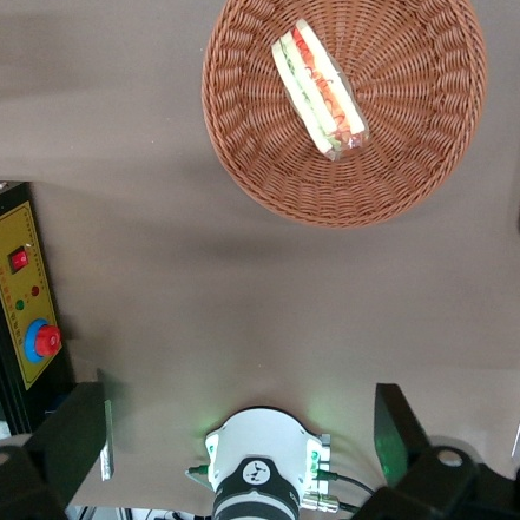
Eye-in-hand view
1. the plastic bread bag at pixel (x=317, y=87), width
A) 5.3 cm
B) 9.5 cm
A
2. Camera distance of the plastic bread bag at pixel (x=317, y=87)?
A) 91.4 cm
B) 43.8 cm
B
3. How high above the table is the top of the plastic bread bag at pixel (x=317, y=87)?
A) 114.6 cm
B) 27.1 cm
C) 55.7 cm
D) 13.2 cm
D
